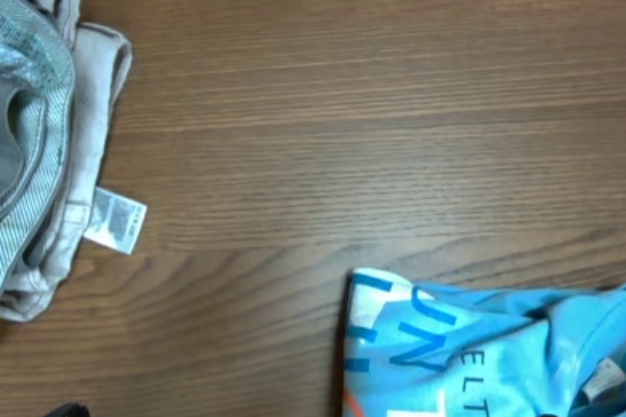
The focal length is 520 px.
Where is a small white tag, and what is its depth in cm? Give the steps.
Pixel: (116, 214)
Endpoints: (105, 244), (123, 196)
Size in pixels = √((123 - 105)² + (244 - 196)²) = 51 px
Physical size ≈ 3.6 cm
Distance = focal length · physical size / size in pixels = 520 · 3.6 / 51 = 36.7 cm
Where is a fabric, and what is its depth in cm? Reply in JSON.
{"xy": [469, 361], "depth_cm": 30.2}
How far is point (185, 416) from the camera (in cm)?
35.6
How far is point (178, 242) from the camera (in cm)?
36.8
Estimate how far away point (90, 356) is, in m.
0.36
